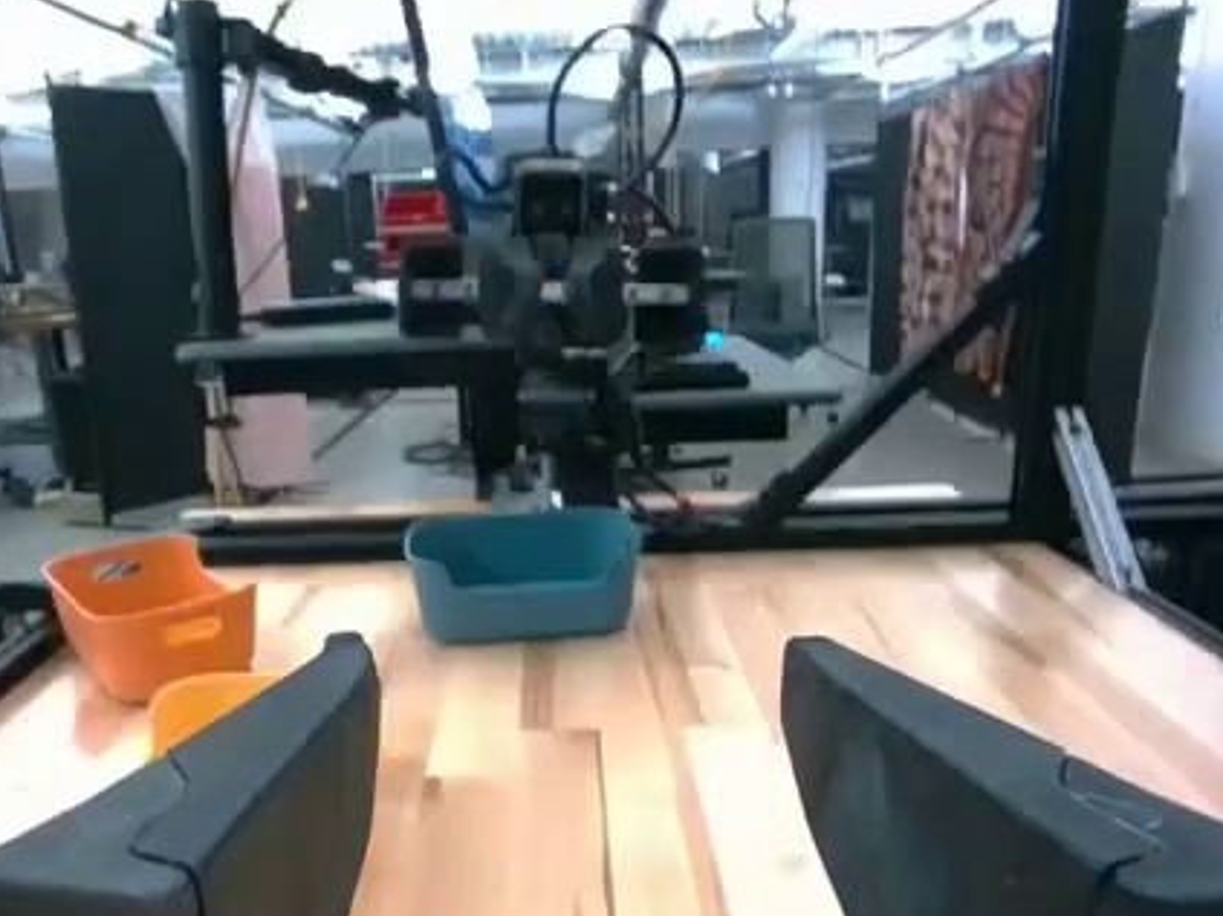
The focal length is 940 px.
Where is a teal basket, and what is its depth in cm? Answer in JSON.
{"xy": [545, 550], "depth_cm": 68.1}
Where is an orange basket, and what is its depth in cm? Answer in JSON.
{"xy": [154, 619], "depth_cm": 52.6}
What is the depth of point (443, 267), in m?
0.59
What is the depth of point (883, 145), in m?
5.08
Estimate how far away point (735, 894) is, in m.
0.37
